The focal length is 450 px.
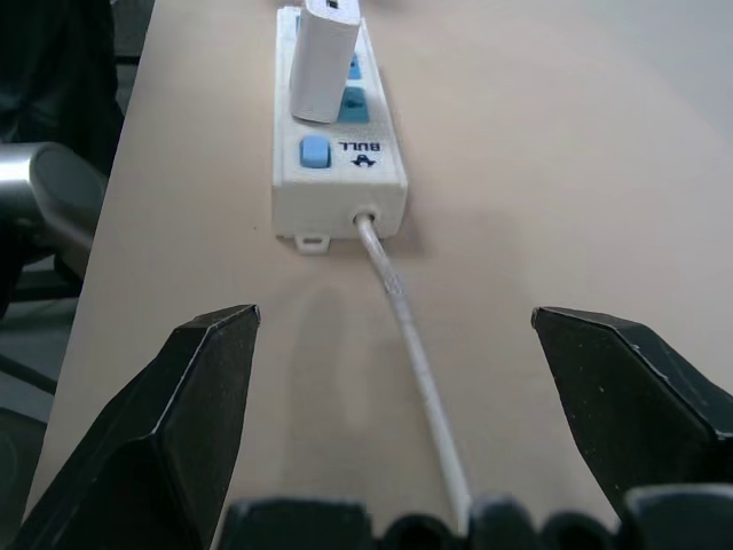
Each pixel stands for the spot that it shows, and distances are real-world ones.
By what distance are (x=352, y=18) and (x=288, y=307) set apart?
112 mm

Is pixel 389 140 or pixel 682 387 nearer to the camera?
pixel 682 387

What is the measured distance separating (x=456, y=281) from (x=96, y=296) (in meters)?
0.143

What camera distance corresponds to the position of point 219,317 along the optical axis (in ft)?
0.283

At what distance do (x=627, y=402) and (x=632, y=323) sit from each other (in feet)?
0.046

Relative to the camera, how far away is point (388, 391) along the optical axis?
162 mm

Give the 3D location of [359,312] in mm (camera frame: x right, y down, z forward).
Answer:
(-1, 15, 185)

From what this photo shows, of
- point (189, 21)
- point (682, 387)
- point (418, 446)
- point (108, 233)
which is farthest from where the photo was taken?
point (189, 21)

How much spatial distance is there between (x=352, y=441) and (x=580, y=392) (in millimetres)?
84

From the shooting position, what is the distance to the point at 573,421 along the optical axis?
8.7 cm

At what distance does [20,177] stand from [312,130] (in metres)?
0.277

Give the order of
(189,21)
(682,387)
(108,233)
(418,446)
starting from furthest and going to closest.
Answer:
1. (189,21)
2. (108,233)
3. (418,446)
4. (682,387)

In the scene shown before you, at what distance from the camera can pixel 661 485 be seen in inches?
2.60

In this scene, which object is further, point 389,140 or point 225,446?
point 389,140

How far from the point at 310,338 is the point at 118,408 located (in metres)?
0.112

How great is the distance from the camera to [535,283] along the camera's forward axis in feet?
0.659

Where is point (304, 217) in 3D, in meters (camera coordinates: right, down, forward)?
(-0.023, -0.023, 0.182)

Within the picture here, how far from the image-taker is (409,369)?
0.555ft

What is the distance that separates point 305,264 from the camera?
19.5 centimetres

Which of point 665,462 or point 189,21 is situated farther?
point 189,21

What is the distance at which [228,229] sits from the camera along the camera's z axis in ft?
0.658

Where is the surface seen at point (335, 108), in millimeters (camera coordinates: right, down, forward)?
(-11, -70, 190)

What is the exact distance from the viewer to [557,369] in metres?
0.095
